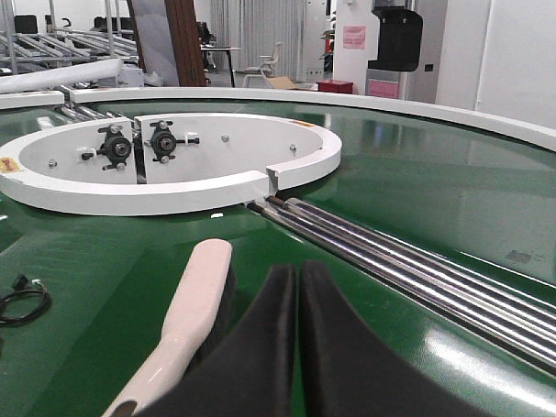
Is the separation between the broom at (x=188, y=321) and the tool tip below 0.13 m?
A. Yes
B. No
B.
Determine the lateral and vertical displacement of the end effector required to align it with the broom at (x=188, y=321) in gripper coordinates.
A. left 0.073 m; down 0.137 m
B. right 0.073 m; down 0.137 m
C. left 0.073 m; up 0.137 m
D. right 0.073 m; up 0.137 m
A.
